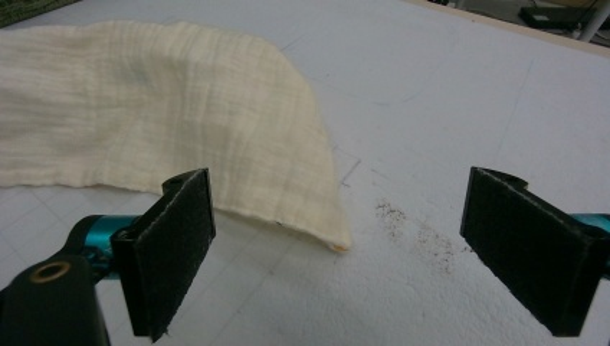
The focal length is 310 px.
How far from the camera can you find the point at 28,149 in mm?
208

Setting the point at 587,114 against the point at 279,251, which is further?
the point at 587,114

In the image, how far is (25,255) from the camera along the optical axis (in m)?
0.164

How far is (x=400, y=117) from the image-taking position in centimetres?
24.0

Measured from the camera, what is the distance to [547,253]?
0.067 meters

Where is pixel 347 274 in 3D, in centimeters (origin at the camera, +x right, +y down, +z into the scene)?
(2.2, 5.2, 16.0)

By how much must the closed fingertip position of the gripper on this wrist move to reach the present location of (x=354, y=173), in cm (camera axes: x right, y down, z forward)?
(2.3, -0.6, 9.0)

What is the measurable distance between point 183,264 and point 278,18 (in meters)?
0.331

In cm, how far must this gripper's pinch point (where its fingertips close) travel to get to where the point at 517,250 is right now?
5.8

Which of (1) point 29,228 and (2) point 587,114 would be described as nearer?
(1) point 29,228

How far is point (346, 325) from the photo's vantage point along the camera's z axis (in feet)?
0.473

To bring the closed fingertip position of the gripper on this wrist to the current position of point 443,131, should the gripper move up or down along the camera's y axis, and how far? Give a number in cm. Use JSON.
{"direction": "up", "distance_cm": 3.6}

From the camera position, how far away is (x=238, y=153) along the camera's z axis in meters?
0.174

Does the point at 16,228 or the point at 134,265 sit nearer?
the point at 134,265

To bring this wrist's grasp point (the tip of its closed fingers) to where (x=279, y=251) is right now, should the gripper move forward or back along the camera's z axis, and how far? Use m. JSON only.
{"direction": "forward", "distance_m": 0.055}

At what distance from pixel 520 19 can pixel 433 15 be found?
1948 mm

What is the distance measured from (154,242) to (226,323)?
94 millimetres

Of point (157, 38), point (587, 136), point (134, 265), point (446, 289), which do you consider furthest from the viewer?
point (587, 136)

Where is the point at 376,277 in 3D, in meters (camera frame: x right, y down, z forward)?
(0.036, 0.053, 0.159)

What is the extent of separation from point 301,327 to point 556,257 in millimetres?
109

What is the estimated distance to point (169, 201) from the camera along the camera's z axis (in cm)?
7.6

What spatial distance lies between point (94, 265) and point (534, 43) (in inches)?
15.95

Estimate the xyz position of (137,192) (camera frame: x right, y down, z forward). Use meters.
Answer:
(-0.103, 0.012, 0.191)

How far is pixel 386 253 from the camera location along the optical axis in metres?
0.168

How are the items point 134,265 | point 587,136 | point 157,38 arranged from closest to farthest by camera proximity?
1. point 134,265
2. point 157,38
3. point 587,136

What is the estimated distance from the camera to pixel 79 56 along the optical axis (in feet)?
0.643

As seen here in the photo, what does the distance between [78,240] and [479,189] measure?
0.345 ft
